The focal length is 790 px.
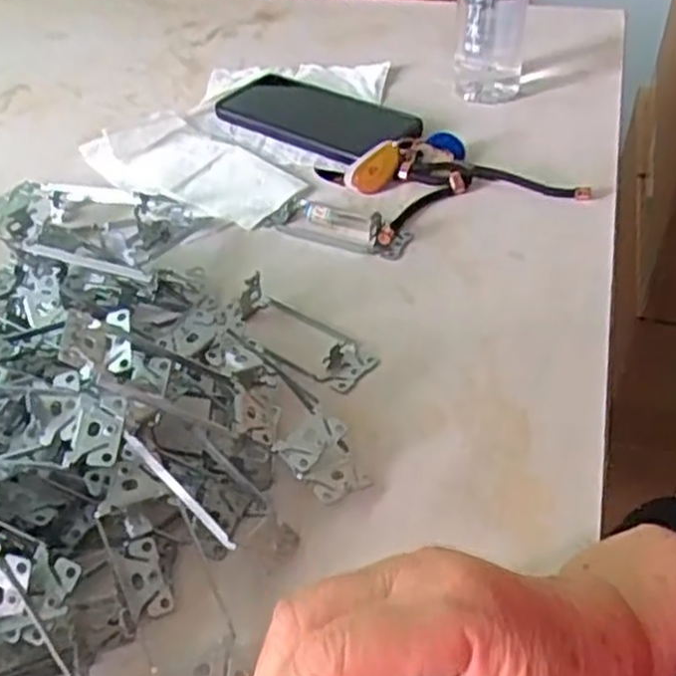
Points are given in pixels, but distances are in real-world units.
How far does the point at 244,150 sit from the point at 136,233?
0.125 m

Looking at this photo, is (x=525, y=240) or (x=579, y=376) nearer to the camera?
(x=579, y=376)

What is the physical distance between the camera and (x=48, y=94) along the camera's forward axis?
2.339 feet

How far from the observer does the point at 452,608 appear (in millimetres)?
235

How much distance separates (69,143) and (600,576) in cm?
52.5

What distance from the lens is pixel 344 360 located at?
446 millimetres

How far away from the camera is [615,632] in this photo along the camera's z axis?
10.23 inches

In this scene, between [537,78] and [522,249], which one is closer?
[522,249]

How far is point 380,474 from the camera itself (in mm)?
388

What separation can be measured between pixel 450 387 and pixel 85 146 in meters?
0.365

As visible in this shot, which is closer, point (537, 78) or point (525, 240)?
point (525, 240)

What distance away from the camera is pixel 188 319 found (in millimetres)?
409

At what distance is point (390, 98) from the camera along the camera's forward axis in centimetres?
69.0

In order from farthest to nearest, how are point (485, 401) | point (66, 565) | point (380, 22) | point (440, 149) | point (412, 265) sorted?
1. point (380, 22)
2. point (440, 149)
3. point (412, 265)
4. point (485, 401)
5. point (66, 565)

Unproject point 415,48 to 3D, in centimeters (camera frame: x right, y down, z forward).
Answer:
(7.4, -27.4, 76.3)

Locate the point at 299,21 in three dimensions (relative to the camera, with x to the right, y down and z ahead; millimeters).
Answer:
(-38, -310, 791)

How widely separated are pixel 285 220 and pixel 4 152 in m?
0.253

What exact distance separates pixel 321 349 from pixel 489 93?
331 mm

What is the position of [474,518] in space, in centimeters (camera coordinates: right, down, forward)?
(6.3, 8.4, 36.6)

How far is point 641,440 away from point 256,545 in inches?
29.41

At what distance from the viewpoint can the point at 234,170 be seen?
1.936 feet

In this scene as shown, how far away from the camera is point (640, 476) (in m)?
0.988

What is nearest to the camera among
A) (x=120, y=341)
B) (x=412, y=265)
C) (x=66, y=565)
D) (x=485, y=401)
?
(x=66, y=565)
